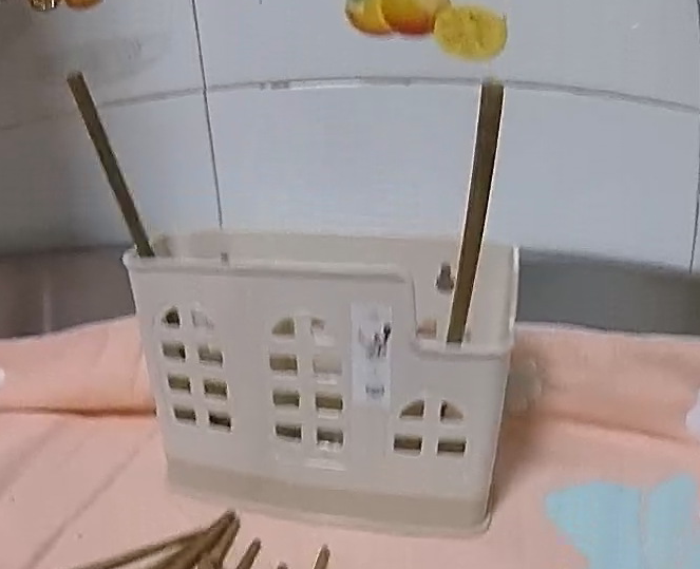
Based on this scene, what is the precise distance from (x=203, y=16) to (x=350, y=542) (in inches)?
13.50

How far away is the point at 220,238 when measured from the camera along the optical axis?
36.9 cm

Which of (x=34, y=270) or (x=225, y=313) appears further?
(x=34, y=270)

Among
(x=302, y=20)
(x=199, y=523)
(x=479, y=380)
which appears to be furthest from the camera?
(x=302, y=20)

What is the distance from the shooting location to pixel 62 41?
0.424 meters

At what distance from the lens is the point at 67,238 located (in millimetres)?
476

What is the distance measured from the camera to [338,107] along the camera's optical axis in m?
0.420

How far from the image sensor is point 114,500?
0.345 meters

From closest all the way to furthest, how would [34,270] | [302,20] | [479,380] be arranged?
[479,380], [302,20], [34,270]

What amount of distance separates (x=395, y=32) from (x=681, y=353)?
0.884 ft

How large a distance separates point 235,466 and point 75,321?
0.675 ft

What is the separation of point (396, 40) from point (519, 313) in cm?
18.8

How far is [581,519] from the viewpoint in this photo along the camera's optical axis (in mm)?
340

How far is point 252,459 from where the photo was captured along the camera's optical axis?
336 millimetres

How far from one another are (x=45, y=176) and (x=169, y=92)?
12.2 centimetres

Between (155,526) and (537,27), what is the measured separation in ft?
1.251

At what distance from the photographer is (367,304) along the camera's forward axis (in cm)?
29.2

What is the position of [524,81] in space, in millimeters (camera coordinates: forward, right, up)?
(396, 114, 134)

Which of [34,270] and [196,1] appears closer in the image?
[196,1]

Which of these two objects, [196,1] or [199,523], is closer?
[199,523]

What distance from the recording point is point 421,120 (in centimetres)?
41.5

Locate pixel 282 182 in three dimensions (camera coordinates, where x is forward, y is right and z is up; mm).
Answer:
(441, -43, 70)

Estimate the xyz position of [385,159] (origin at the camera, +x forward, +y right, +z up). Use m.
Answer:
(0.427, 0.026, 0.083)
